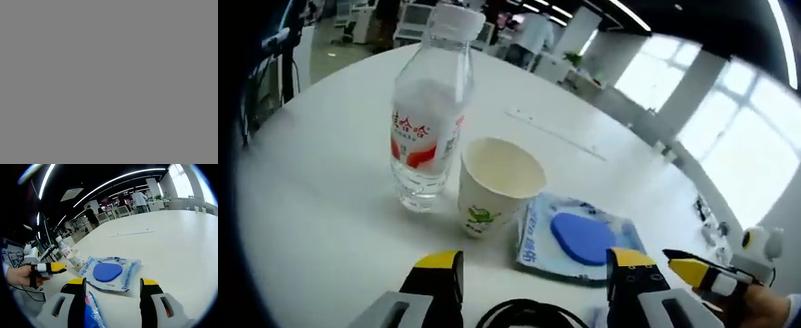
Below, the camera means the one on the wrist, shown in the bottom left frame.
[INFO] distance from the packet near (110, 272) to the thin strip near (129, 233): 27.6 cm
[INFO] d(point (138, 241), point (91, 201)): 586.0 cm
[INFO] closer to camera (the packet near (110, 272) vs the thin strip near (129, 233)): The packet
